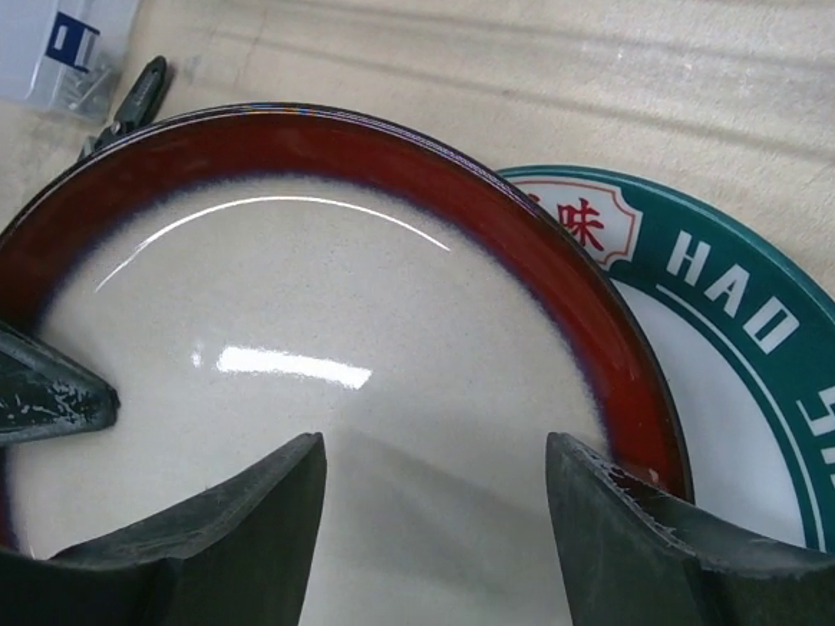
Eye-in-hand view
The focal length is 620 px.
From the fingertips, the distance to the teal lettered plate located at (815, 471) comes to 0.08 m.
